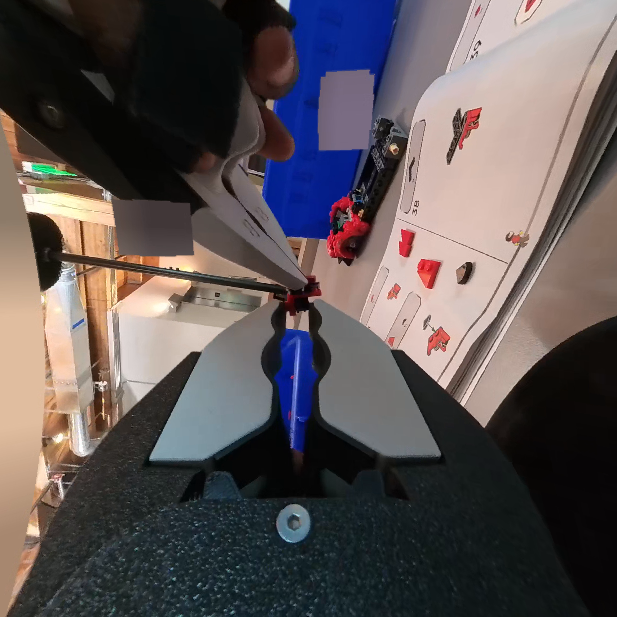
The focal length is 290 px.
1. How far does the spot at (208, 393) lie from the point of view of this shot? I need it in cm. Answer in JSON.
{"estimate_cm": 8}
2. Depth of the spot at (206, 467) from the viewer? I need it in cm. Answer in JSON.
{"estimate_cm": 6}
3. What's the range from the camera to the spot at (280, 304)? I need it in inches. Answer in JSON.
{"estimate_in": 5}
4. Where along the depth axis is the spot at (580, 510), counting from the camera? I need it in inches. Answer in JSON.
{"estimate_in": 3}
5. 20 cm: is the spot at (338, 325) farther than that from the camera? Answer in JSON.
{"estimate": false}
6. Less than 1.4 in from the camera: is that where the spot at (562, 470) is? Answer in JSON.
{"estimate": false}
